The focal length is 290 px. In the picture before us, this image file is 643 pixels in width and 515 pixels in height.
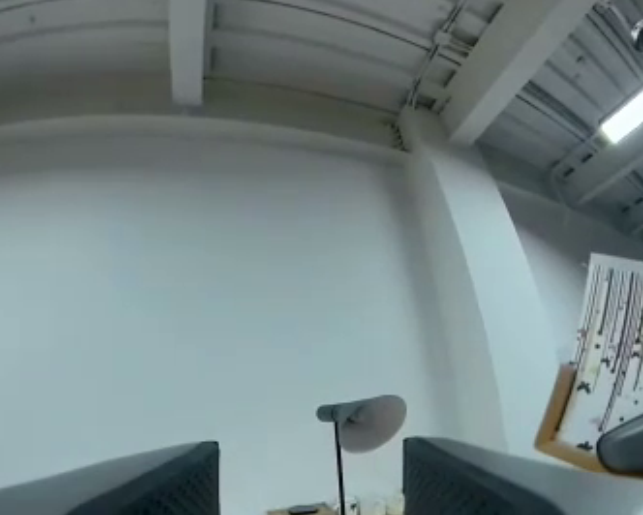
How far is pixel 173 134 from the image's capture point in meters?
1.438

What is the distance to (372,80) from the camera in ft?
5.601

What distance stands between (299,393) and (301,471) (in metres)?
0.291

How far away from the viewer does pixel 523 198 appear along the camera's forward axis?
2.133 metres

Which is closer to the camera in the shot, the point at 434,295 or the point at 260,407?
the point at 260,407

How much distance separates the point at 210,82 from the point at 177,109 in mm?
323

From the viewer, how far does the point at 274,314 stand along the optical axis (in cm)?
114.5

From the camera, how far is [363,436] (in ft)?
1.703

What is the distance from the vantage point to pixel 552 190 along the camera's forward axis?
232.6cm

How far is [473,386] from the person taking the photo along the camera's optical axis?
3.722ft

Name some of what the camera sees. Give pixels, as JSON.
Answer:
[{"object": "card stand", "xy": [632, 355]}]

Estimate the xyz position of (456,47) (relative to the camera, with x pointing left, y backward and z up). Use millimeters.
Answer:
(-791, -1491, 1254)

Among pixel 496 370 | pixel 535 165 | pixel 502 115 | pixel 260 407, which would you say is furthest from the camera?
pixel 535 165

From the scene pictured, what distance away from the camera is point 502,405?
0.989 meters

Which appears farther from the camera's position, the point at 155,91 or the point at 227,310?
the point at 155,91

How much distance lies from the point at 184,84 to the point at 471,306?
173.7 cm

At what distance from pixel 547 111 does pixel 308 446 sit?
266.5 centimetres

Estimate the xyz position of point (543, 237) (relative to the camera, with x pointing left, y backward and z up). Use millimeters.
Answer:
(-1759, -2046, 202)
